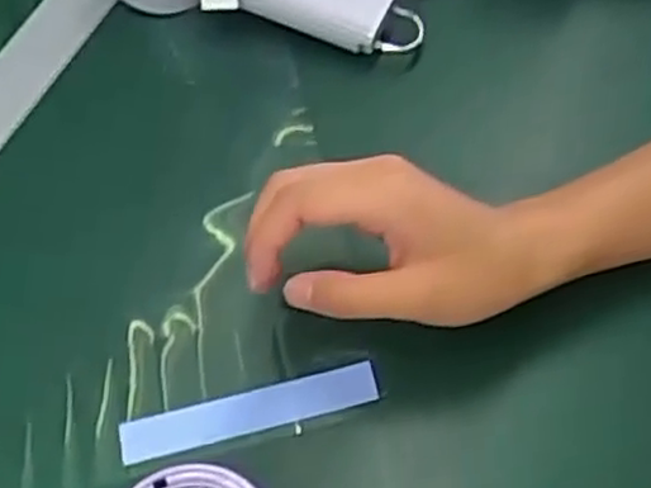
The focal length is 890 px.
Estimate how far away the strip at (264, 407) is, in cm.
41.5
